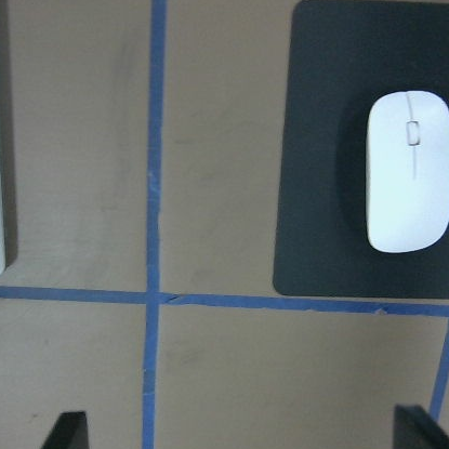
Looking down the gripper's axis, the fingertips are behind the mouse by 18 cm.
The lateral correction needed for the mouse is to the right.
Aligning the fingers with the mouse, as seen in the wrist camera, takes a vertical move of 11 cm up.
